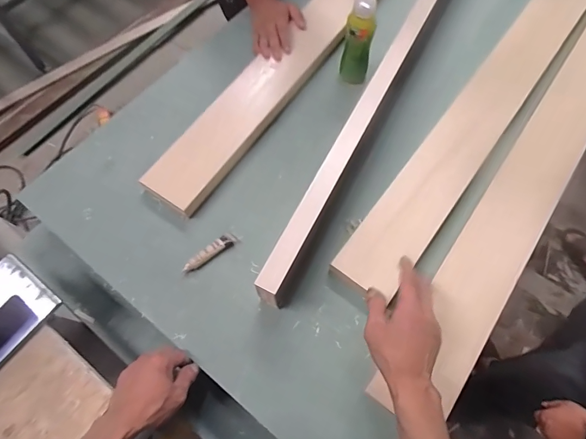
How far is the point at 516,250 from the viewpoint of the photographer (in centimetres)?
62.5

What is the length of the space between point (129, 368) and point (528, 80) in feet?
2.955

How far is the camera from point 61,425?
1.778 ft

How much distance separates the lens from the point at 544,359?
79.7 centimetres

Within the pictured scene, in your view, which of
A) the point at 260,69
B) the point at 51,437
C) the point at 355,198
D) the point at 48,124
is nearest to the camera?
the point at 51,437

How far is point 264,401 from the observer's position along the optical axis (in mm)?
569

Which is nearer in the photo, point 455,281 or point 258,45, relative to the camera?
point 455,281

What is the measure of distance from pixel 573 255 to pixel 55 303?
1798 mm

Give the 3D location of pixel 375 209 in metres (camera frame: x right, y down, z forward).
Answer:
(0.145, -0.018, 0.661)

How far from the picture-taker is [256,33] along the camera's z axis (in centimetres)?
84.0

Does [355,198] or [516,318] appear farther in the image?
[516,318]

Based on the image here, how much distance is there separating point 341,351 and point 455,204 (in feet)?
1.090

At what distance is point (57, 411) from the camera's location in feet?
1.790

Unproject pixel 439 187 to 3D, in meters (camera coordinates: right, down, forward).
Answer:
(0.257, -0.056, 0.663)

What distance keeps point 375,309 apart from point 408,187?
10.32 inches

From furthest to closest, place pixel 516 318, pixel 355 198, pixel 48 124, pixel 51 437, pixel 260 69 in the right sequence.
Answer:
pixel 48 124, pixel 516 318, pixel 260 69, pixel 355 198, pixel 51 437

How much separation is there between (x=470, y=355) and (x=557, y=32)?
29.34 inches

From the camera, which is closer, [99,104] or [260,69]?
[260,69]

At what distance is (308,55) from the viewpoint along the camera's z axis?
80.6 centimetres

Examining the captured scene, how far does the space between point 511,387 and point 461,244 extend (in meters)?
0.998

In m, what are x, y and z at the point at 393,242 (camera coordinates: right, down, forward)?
(0.169, 0.039, 0.637)

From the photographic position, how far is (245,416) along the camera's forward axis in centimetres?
65.0

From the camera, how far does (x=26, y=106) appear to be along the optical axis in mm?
1798
